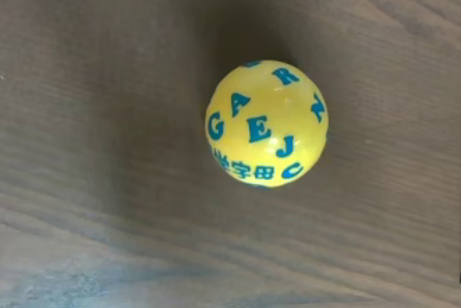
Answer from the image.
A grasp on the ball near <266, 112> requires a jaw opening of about 61mm.
